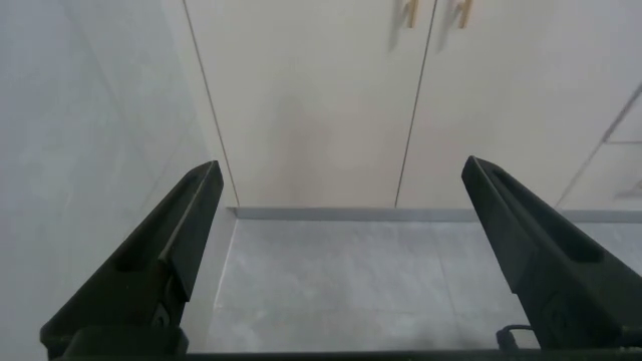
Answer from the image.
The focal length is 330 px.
Does point <243, 182> lie farther from the camera than point <110, 50>?
(1) No
(2) Yes
2

Tell me which of point <195, 73> and point <301, 201> is more distant from the lens.
(1) point <301, 201>
(2) point <195, 73>
1

Estimate the distance between the camera and point <536, 68>.
(1) 87.1 cm
(2) 56.8 cm
2

How far does point <243, 322> sit from point <243, 182>?
(1) 31.8 cm
(2) 69.3 cm
(3) 46.9 cm
1

Tell me the distance from the camera to point <243, 322>.
(1) 41.1 cm
(2) 72.0 cm
2

Guess how far point <548, 136> is from the lens.
(1) 14.0 cm
(2) 6.5 cm
(3) 66.5 cm
(4) 30.6 cm
3

Say how far point <536, 68> is from point <110, 50>.
(1) 158.6 cm
(2) 243.8 cm
(3) 103.2 cm
(4) 67.2 cm
4

